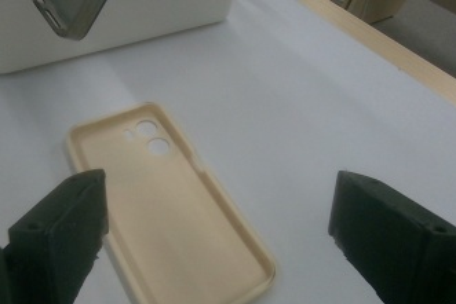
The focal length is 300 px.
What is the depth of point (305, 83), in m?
0.301
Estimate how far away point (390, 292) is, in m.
0.075
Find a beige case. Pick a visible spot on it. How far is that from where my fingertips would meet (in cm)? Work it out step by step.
Where the fingertips would meet: at (216, 182), depth: about 11.2 cm
Beige case: at (193, 262), depth: about 18.6 cm
Forward = object depth - fingertip depth = 18.6 - 11.2 = 7.4 cm
Right of the fingertips: about -0.8 cm
Down from the fingertips: about 5.4 cm
Distance = sqrt(forward^2 + right^2 + down^2) = sqrt(7.4^2 + (-0.8)^2 + 5.4^2) = 9.2 cm
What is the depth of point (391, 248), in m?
0.074
